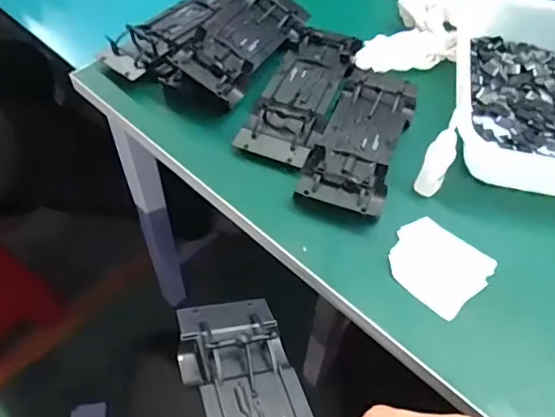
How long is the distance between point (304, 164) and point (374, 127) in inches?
3.20

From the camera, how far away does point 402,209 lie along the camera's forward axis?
17.83 inches

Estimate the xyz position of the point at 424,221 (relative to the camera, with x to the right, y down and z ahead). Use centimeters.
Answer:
(12.8, 1.1, 43.9)

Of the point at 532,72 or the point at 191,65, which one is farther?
the point at 532,72

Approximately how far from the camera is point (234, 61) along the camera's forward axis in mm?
504

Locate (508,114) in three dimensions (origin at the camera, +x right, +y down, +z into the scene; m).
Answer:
(0.239, -0.097, 0.521)

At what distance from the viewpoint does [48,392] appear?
1184mm

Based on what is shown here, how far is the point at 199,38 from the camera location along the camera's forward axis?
0.505 meters

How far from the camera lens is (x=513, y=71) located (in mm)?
550

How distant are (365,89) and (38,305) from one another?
0.948m

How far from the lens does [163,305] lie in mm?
1175

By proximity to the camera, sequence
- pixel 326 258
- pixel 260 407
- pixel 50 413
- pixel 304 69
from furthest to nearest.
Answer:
1. pixel 50 413
2. pixel 304 69
3. pixel 326 258
4. pixel 260 407

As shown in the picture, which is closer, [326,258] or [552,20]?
[326,258]

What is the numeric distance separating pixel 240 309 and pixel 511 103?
14.12 inches

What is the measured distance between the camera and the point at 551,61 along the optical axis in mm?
558

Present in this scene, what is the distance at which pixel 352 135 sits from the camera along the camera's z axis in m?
0.478

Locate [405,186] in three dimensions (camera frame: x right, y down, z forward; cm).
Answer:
(11.9, -2.1, 46.9)

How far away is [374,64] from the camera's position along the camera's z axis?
0.552 m

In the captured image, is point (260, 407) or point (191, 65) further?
point (191, 65)

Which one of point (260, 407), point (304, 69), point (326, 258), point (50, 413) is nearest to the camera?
point (260, 407)

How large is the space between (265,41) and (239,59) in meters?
0.051

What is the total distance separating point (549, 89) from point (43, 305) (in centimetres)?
107.1

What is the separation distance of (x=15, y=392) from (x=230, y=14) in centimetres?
106.9
